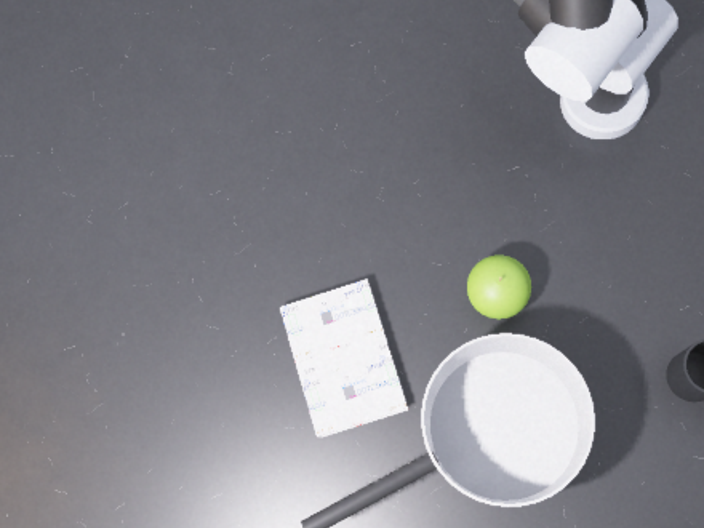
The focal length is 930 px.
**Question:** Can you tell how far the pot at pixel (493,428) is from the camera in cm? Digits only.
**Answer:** 119

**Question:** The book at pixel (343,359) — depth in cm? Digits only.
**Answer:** 121

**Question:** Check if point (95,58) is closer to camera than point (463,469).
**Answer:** no

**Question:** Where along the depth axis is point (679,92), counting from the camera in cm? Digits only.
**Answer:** 127

